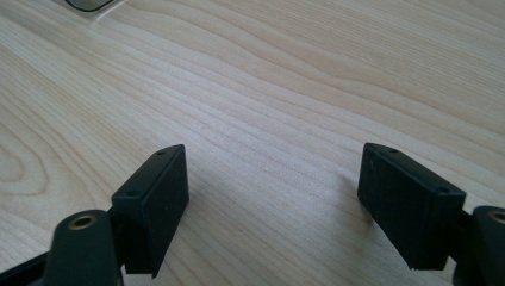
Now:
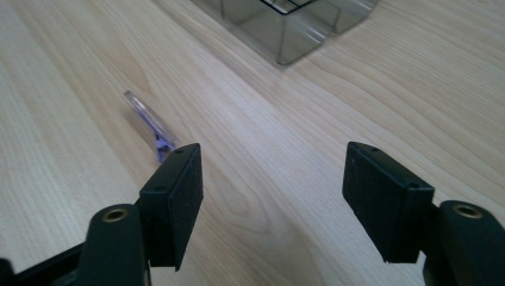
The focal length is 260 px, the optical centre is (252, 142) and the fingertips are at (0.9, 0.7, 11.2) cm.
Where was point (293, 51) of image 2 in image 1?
out of view
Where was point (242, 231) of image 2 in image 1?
[10, 198]
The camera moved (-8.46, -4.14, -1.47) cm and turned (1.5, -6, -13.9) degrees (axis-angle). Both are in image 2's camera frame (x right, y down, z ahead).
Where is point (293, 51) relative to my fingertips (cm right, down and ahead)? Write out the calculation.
In image 1: out of view, so can't triangulate
Depth ≈ 17.9 cm
Right of the camera = (x - centre x) · depth / focal length = (293 - 252) · 17.9 / 260 = 2.8 cm
Down from the camera = (y - centre y) · depth / focal length = (51 - 142) · 17.9 / 260 = -6.3 cm
Offset = (right, down, depth) - fingertips = (2.8, -6.3, 17.9) - (0.9, 0.7, 11.2) = (1.9, -7.0, 6.7) cm
Between the fingers? no
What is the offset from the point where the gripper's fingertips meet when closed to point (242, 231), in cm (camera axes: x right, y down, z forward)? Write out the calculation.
In image 1: (10, 198)
Lens distortion: small
Corrected for the turn = (10, 198) rotated by (-1.5, 6, 13.9) degrees = (49, 148)
Shift in x = 49 - 242 = -193 px
Pixels from centre = 49 - 252 = -203 px
Depth = (focal length · move right - pixels from centre · move ahead) / shift = (260 · (-8.46) - (-203) · (-1.47)) / (-193) = (-2199.6 - 298.41) / (-193) = -2498.01 / (-193) = 12.9 cm
Right of the camera = (x - centre x) · depth / focal length = (242 - 252) · 12.9 / 260 = -0.5 cm
Down from the camera = (y - centre y) · depth / focal length = (231 - 142) · 12.9 / 260 = 4.4 cm
Offset = (right, down, depth) - fingertips = (-0.5, 4.4, 12.9) - (0.9, 0.7, 11.2) = (-1.4, 3.7, 1.7) cm
Between the fingers? no
